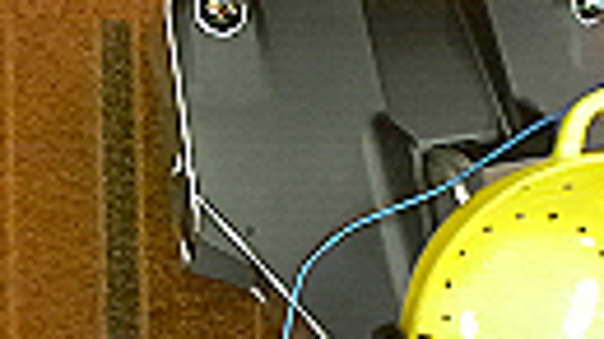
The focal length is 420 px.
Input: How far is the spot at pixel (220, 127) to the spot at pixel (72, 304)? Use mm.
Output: 422 mm.
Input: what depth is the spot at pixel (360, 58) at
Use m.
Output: 0.484 m.
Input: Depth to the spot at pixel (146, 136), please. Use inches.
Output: 27.3 in.
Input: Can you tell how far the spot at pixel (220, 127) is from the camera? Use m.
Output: 0.436 m.
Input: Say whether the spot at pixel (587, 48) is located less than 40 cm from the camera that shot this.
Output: No.
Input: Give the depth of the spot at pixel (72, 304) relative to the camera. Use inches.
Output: 26.0 in.
